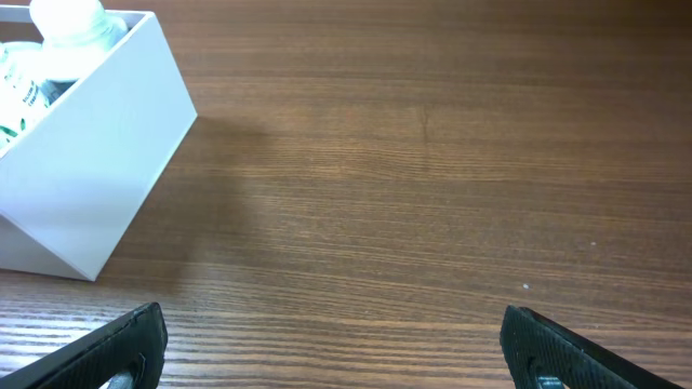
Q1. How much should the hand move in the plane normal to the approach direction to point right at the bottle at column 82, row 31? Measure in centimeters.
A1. You'd move 17.6 cm left and 7.3 cm up.

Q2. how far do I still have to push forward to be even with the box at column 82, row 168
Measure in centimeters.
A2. About 13.5 cm, forward only.

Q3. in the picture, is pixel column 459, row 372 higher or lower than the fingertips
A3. Pixel column 459, row 372 is lower in the picture.

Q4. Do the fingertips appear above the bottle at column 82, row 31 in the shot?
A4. No.

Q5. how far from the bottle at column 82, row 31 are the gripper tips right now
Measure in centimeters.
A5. Distance is 26.6 cm.

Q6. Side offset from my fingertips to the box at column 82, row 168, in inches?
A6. I'd say 6.5 in left.

